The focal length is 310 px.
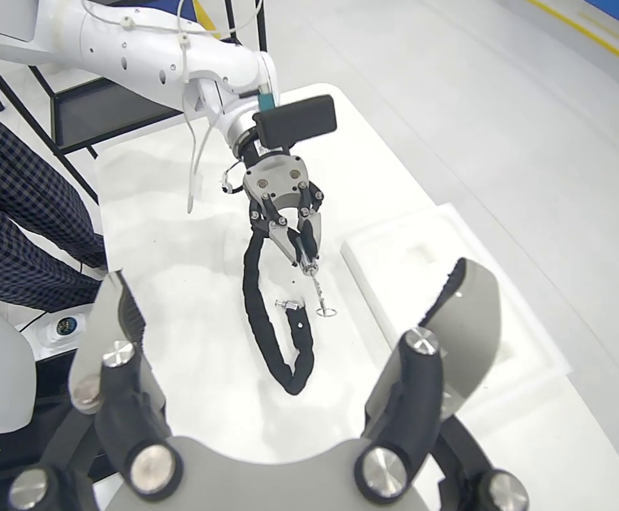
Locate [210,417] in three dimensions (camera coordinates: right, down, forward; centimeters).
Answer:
(-14.0, 22.6, 41.2)

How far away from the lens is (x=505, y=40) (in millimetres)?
2056

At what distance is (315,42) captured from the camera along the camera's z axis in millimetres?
1936

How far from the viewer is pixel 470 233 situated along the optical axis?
0.52 meters

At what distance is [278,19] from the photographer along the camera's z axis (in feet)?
6.75

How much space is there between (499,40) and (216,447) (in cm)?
275.6

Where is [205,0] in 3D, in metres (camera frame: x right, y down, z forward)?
(-0.777, -1.903, 2.147)

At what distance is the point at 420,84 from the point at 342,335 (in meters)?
1.80

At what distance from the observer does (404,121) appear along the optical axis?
5.319ft

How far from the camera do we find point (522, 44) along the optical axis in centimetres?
204.5

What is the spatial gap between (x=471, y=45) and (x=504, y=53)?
0.693 feet

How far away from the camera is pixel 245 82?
1.176 ft

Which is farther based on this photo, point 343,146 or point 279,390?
point 343,146

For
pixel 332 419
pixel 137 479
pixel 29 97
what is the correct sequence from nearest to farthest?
1. pixel 137 479
2. pixel 332 419
3. pixel 29 97

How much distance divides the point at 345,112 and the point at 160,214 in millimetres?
467

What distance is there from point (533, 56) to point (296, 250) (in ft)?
8.35

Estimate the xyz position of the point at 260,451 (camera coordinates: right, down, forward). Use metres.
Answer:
(-0.067, 0.261, 0.397)

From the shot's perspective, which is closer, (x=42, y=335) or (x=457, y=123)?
(x=42, y=335)

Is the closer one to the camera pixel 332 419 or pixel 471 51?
pixel 332 419

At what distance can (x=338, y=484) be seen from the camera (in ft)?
0.18

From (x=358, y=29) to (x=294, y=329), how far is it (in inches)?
89.75

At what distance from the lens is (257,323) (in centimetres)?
45.6

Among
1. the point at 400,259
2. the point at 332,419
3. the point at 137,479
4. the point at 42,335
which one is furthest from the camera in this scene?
the point at 42,335
